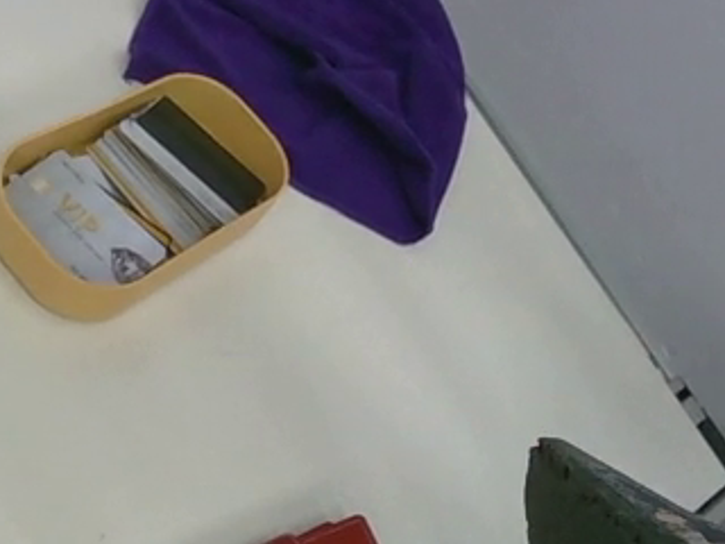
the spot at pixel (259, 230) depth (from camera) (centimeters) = 63.0
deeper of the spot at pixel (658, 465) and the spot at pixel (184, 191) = spot at pixel (658, 465)
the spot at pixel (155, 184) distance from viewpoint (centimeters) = 56.7
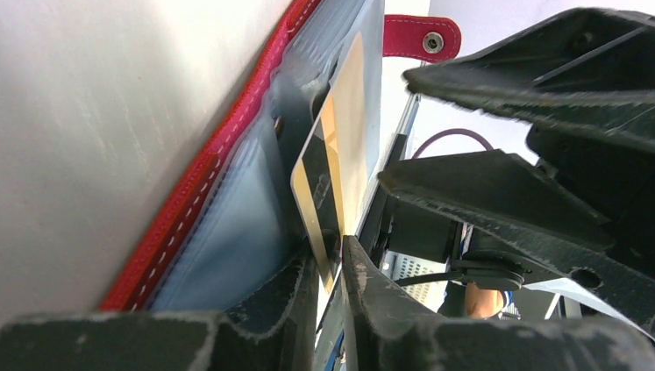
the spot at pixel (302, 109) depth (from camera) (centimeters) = 9.2
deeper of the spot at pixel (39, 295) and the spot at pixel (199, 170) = spot at pixel (199, 170)
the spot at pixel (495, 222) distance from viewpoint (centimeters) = 13.2
